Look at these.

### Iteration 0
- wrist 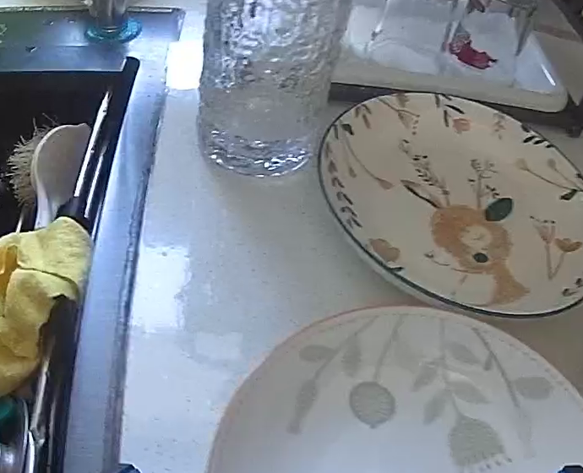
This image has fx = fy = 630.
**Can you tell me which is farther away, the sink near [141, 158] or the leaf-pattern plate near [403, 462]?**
the sink


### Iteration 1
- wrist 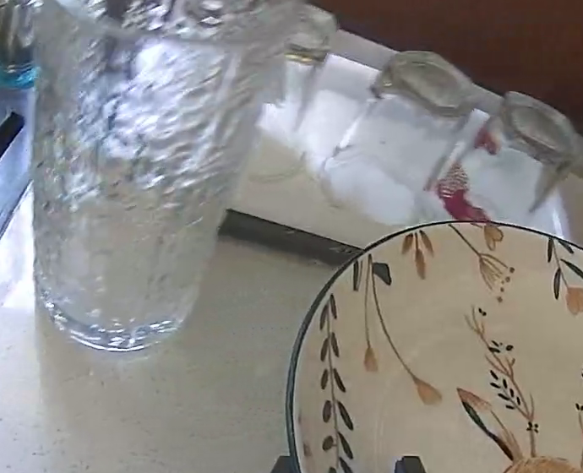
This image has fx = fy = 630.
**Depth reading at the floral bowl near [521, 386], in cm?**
~21.1 cm

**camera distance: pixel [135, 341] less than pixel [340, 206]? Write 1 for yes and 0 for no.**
1

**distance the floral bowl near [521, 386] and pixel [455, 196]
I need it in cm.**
~15.7 cm

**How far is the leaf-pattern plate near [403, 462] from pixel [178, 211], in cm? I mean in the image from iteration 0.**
~18.5 cm

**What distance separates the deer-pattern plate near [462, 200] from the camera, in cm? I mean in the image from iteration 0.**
~38.8 cm

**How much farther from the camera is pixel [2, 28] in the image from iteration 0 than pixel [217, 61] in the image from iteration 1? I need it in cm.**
30.1 cm

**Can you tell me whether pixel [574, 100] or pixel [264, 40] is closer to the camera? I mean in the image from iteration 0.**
pixel [264, 40]

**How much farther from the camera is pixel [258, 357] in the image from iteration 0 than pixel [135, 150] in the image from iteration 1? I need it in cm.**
12.0 cm

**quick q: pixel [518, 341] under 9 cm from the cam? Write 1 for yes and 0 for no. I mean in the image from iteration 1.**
0

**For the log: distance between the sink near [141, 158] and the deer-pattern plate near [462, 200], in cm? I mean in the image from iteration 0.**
~20.1 cm

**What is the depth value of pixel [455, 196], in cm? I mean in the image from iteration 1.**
~34.8 cm

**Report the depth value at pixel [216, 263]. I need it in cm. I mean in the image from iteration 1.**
~30.9 cm

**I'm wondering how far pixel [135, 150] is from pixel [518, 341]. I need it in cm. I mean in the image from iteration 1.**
~14.7 cm

